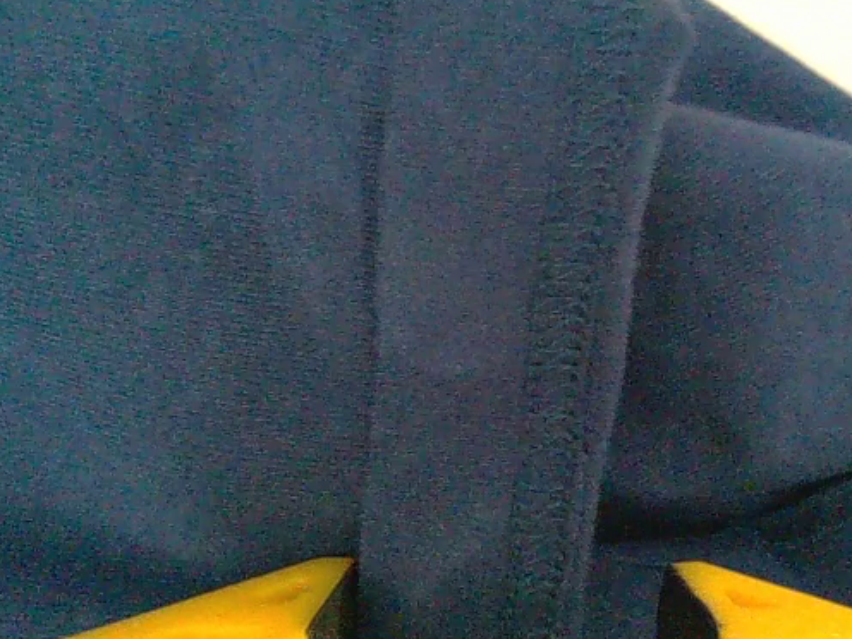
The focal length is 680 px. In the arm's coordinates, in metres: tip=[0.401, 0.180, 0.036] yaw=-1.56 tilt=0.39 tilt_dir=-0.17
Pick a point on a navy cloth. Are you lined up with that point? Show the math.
Navy cloth: pixel (457, 265)
Spot straight below the gripper: (514, 593)
Gap right in the picture ≈ -0.009 m
Gap up in the picture ≈ 0.045 m
Picture right, in the arm's axes = (cos(yaw), sin(yaw)) = (cos(-1.56), sin(-1.56)) = (0.011, -1.000)
Picture up, in the arm's axes = (-sin(yaw), cos(yaw)) = (1.000, 0.011)
Move = gap right · picture right + gap up · picture up = -0.009 · (0.011, -1.000) + 0.045 · (1.000, 0.011) = (0.045, 0.009) m
Target = tip + move = (0.401, 0.180) + (0.045, 0.009) = (0.446, 0.189) m
Length of the move = √(0.045² + 0.009²) = 0.046 m
Lined up (within 0.02 m)? 0.046 ≥ 0.02, so no
